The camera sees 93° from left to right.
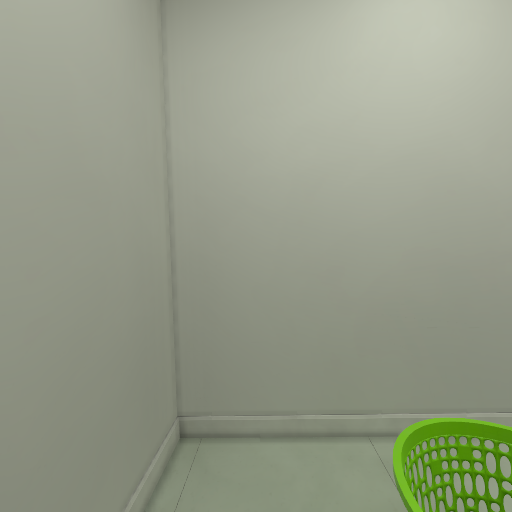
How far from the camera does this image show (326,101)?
1193 mm

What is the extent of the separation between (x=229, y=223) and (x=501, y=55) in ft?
4.98

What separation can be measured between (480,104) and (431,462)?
1.49m

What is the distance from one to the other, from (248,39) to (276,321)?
4.629ft

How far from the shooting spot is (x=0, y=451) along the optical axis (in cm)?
43.3

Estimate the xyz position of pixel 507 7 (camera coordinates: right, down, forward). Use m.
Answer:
(1.192, -1.178, 1.153)

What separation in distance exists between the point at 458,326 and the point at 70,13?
1818 mm

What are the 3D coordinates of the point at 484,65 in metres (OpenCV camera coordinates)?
(1.086, -0.905, 1.156)

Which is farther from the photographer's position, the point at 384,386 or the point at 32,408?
the point at 384,386

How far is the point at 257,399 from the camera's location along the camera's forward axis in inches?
47.17

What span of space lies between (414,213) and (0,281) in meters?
1.45

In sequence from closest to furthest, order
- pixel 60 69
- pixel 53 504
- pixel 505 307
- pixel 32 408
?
pixel 32 408 → pixel 53 504 → pixel 60 69 → pixel 505 307

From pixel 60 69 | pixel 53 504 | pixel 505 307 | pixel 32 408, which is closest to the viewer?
pixel 32 408

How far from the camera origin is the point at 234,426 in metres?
1.19

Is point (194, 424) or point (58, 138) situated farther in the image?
point (194, 424)

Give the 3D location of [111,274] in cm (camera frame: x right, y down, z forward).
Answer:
(-45.1, 5.8, 76.0)

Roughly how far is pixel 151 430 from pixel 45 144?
3.374 ft

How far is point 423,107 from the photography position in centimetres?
116.9

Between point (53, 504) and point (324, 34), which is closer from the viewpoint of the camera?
point (53, 504)

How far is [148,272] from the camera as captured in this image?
99.3 centimetres

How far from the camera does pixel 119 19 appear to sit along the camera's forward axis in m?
0.87

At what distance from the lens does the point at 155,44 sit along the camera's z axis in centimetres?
116.0

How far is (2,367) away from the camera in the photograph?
44.2 centimetres
